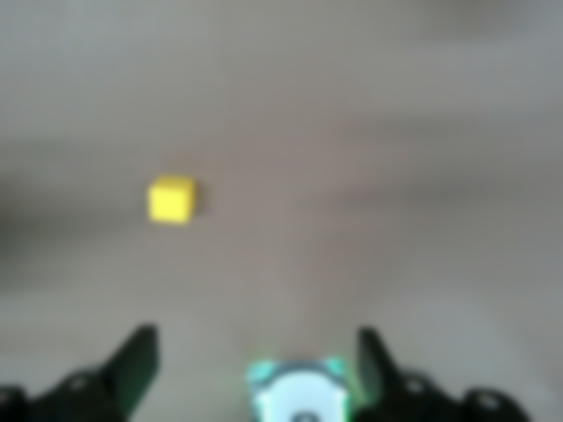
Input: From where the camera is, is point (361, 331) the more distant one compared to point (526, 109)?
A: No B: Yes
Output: A
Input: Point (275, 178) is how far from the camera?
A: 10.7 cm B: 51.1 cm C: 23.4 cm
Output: B
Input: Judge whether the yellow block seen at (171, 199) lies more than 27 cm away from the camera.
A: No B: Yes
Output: B
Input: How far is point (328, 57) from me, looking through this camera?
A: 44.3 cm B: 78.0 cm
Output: A
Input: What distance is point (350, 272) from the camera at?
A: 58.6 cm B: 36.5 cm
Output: A
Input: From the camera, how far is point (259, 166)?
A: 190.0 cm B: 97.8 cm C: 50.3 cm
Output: C
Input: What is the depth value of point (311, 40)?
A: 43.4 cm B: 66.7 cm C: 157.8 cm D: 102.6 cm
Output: A
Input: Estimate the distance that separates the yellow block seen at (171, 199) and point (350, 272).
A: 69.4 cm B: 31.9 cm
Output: B
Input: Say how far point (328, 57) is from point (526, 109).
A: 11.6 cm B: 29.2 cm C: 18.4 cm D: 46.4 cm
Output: B
